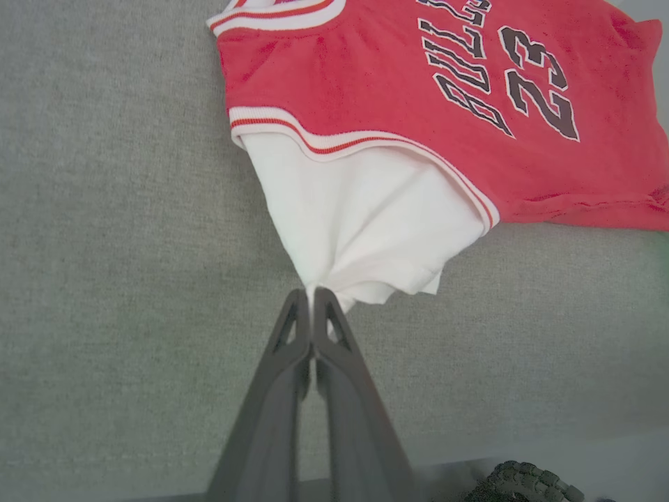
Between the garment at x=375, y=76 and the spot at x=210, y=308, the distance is 163mm.
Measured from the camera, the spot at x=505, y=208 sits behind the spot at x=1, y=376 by 91mm.
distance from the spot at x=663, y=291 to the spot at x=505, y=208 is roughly 183mm
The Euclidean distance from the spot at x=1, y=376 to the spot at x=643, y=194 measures 429mm.
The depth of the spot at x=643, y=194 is 280mm.
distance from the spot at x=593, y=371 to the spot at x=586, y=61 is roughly 268mm
